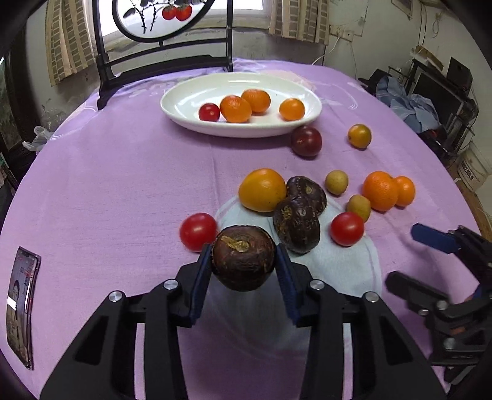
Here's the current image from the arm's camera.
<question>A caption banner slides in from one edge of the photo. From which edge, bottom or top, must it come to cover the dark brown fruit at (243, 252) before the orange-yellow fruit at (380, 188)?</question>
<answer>Bottom.</answer>
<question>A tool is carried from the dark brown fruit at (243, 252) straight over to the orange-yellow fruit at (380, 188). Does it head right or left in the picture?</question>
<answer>Right.</answer>
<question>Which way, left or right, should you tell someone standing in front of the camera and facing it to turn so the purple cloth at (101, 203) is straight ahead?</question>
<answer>Right.</answer>
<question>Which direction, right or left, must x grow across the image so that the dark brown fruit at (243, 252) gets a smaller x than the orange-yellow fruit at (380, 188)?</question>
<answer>Right.</answer>
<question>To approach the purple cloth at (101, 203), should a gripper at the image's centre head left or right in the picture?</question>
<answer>Left.</answer>
